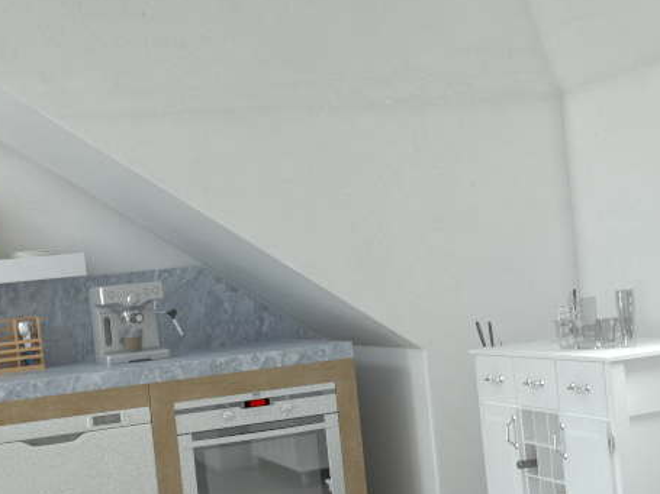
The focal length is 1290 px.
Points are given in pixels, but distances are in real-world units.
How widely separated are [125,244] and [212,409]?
1169mm

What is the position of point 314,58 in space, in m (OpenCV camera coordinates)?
(-0.05, -0.69, 4.76)

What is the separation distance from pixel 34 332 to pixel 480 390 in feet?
6.70

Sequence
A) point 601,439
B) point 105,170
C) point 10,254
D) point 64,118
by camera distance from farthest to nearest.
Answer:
point 10,254 > point 105,170 > point 64,118 > point 601,439

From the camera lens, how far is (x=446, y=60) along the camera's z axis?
4.90m

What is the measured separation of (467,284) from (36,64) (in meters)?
1.80

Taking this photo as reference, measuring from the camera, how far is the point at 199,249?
18.2ft

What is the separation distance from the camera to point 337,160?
4.91 metres

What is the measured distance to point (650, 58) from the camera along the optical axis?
14.9 ft

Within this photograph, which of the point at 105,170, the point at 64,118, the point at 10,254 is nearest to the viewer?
the point at 64,118

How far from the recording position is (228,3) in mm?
4504

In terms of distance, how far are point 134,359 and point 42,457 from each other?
0.63 meters

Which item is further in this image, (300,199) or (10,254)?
(10,254)

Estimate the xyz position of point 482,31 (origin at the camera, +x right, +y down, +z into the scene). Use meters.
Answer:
(0.57, -0.81, 4.83)

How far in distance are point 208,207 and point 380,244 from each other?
679mm

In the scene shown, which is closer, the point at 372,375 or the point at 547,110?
the point at 547,110

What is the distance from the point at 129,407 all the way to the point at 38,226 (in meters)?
1.21

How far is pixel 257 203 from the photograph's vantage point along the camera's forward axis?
15.8ft

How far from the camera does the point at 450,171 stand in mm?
5055

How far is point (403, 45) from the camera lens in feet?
15.8

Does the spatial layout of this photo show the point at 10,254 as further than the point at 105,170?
Yes

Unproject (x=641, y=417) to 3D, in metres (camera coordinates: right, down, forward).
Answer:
(0.95, 0.52, 3.84)

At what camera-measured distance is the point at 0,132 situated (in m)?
5.39
